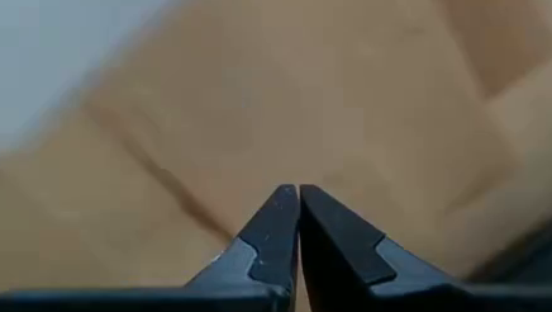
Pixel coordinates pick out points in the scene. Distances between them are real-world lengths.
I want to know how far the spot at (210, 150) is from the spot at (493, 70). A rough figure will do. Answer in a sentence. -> That's roughly 10 cm.
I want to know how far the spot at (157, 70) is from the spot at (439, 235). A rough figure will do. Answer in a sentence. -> That's roughly 12 cm.
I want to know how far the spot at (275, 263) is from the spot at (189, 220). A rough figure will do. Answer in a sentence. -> That's roughly 8 cm.
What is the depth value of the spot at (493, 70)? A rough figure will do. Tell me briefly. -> Estimated at 14 cm.
